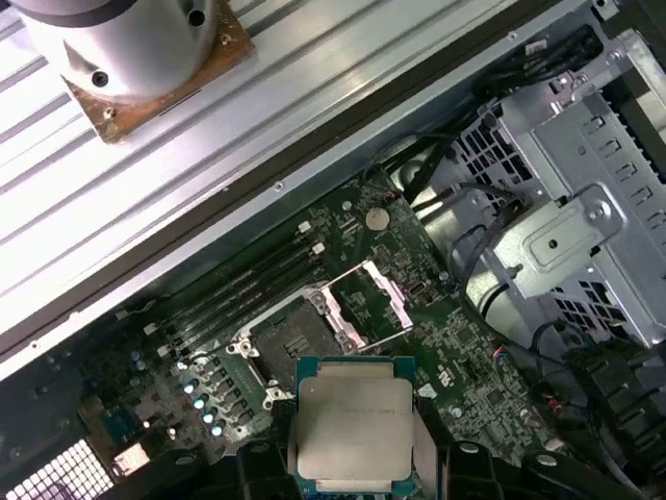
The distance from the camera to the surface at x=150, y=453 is 0.316 m.
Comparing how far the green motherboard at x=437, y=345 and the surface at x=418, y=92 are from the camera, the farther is the green motherboard at x=437, y=345.
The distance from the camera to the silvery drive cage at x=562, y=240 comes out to 0.270 m.
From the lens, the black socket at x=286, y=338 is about 0.342 m away.
